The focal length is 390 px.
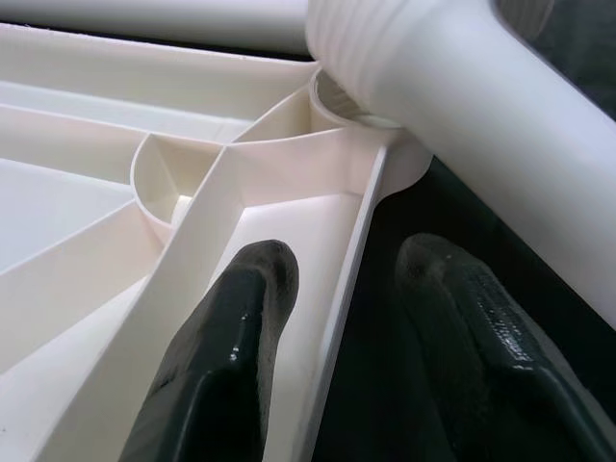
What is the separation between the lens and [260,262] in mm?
81

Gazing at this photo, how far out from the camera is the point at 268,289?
0.073 metres

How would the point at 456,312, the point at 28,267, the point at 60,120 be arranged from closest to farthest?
the point at 456,312 < the point at 28,267 < the point at 60,120

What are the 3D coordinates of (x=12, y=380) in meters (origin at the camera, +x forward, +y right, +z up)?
(0.127, -0.099, -0.049)

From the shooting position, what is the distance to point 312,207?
0.170m

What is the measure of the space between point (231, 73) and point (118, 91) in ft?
0.248

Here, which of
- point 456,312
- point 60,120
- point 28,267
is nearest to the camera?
point 456,312

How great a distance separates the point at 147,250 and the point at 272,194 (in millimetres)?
57

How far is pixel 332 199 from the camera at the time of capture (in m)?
0.170

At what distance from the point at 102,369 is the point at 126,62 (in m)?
0.162

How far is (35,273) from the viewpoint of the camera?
13.1cm

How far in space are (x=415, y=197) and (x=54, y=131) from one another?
0.551ft

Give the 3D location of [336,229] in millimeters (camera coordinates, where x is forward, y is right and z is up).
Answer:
(161, 10, 1)

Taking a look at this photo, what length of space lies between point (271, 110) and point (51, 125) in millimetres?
105

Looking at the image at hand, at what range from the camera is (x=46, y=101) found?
0.218 meters

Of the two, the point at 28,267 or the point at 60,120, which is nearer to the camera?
the point at 28,267

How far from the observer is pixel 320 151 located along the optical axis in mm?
157

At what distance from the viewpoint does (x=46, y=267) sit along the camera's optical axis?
13.3cm

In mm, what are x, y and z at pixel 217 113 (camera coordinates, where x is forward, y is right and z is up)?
(201, -50, 61)

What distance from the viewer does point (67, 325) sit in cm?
13.6

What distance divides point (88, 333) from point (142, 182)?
59mm

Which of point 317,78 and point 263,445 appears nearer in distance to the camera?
point 263,445

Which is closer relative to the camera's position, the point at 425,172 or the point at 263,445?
the point at 263,445
